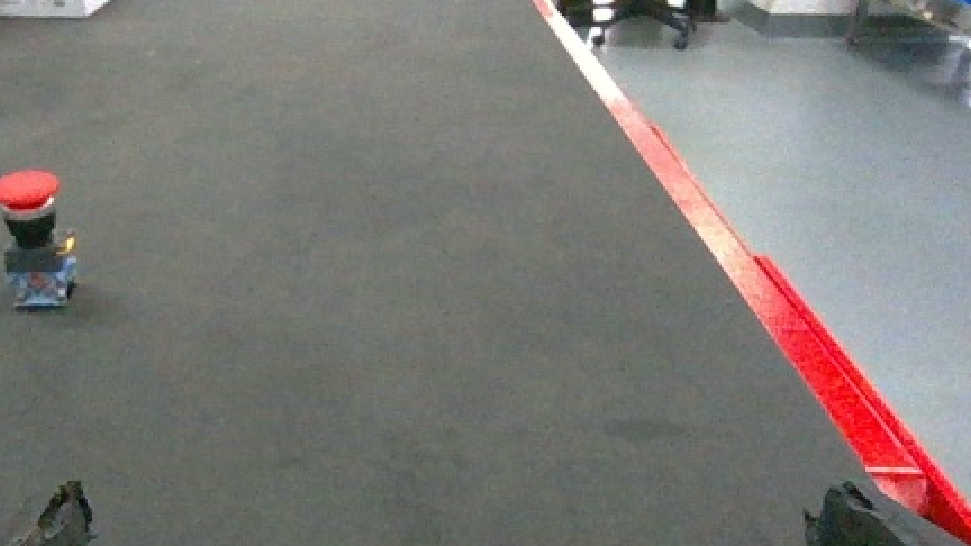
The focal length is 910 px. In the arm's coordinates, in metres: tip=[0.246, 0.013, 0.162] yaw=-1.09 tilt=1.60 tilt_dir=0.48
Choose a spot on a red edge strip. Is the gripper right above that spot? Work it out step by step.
Red edge strip: at (902, 468)
Spot straight below the gripper: below the picture
Error right in the picture ≈ 0.255 m
Error up in the picture ≈ 0.275 m
Picture right, in the arm's axes = (cos(yaw), sin(yaw)) = (cos(-1.09), sin(-1.09)) = (0.462, -0.887)
Picture up, in the arm's axes = (-sin(yaw), cos(yaw)) = (0.887, 0.462)
Move = error right × picture right + error up × picture up = 0.255 × (0.462, -0.887) + 0.275 × (0.887, 0.462) = (0.362, -0.099) m
Target = tip + move = (0.246, 0.013) + (0.362, -0.099) = (0.608, -0.086) m
Distance to move = √(0.362² + (-0.099)²) = 0.375 m
Lined up (within 0.02 m)? 0.375 ≥ 0.02, so no
